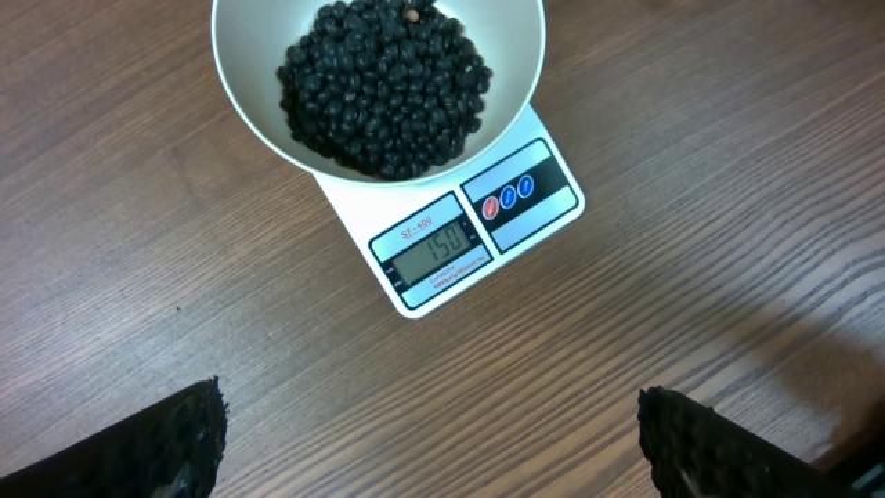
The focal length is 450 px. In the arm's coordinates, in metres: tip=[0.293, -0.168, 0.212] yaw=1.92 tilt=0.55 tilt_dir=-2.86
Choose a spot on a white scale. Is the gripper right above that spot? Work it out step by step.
White scale: at (440, 230)
Spot straight below the gripper: (427, 326)
Error right in the picture: about 0.008 m
Error up in the picture: about 0.065 m
Picture right, in the arm's axes = (cos(yaw), sin(yaw)) = (cos(1.92), sin(1.92)) = (-0.342, 0.940)
Picture up, in the arm's axes = (-sin(yaw), cos(yaw)) = (-0.940, -0.342)
Move = error right * picture right + error up * picture up = 0.008 * (-0.342, 0.940) + 0.065 * (-0.940, -0.342) = (-0.064, -0.015) m
New position = tip + move = (0.293, -0.168) + (-0.064, -0.015) = (0.229, -0.183) m
Distance to move = sqrt((-0.064)^2 + (-0.015)^2) = 0.066 m
Lined up (within 0.02 m)? 0.066 >= 0.02, so no
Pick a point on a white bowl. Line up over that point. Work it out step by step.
White bowl: at (259, 26)
Spot straight below the gripper: (427, 326)
Error right in the picture: about -0.099 m
Error up in the picture: about 0.172 m
Picture right, in the arm's axes = (cos(yaw), sin(yaw)) = (cos(1.92), sin(1.92)) = (-0.342, 0.940)
Picture up, in the arm's axes = (-sin(yaw), cos(yaw)) = (-0.940, -0.342)
Move = error right * picture right + error up * picture up = -0.099 * (-0.342, 0.940) + 0.172 * (-0.940, -0.342) = (-0.128, -0.152) m
New position = tip + move = (0.293, -0.168) + (-0.128, -0.152) = (0.165, -0.320) m
Distance to move = sqrt((-0.128)^2 + (-0.152)^2) = 0.199 m
Lined up to begin with (within 0.02 m)? 0.199 >= 0.02, so no
